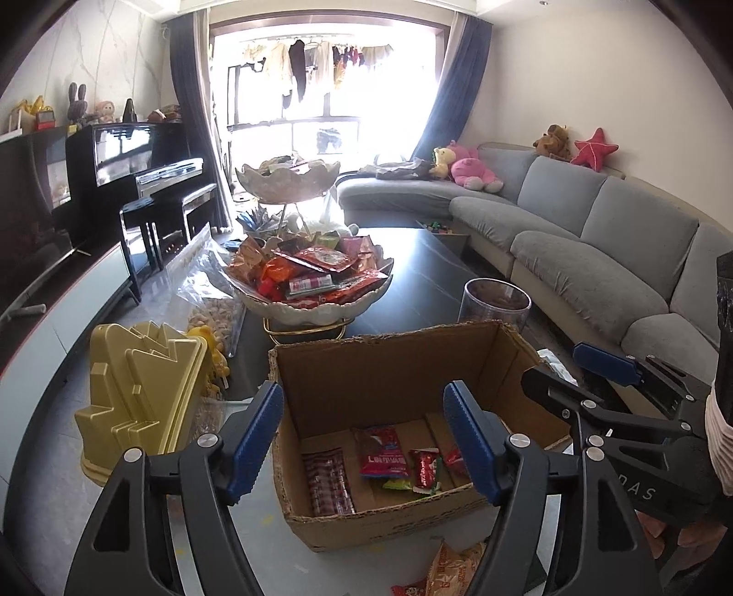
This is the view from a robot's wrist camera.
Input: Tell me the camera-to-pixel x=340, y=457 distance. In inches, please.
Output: 11.0 inches
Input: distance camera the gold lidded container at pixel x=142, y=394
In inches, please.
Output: 7.2 inches
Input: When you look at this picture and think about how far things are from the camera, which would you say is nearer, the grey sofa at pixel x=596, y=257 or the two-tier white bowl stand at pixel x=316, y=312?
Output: the two-tier white bowl stand
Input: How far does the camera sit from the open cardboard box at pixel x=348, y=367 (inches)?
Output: 9.9 inches
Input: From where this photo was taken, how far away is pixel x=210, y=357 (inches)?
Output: 11.8 inches
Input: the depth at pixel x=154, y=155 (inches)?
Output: 57.7 inches
